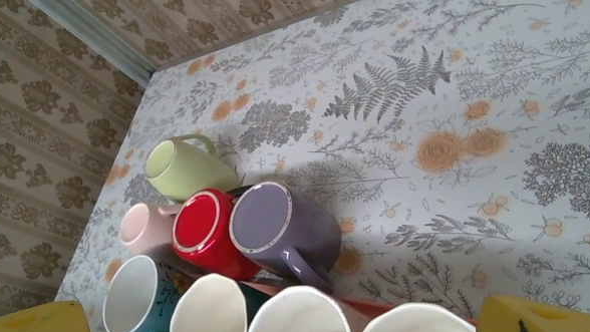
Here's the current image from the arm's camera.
Would the pale green mug located at (180, 169) have a smaller row number than the purple mug located at (280, 228) in an image array where row 0 is the top?
yes
To approach the red mug located at (202, 243) from its side facing away from the gripper, should you come in from the right or left, in the camera's view?
left
If the photo were mistakenly rotated 180 degrees and then flipped top-to-bottom, which side of centre would the pale green mug located at (180, 169) be on, left or right?
right
If the photo were read like a map with north at the top, which of the pale green mug located at (180, 169) or the purple mug located at (280, 228) would be further north?
the pale green mug
Would a sideways shift to the camera's right take the gripper away from or toward the red mug located at (202, 243)?
away from
If this photo were flipped top-to-bottom, would the pale green mug located at (180, 169) appear to the left or right of the purple mug located at (280, 228)?
left
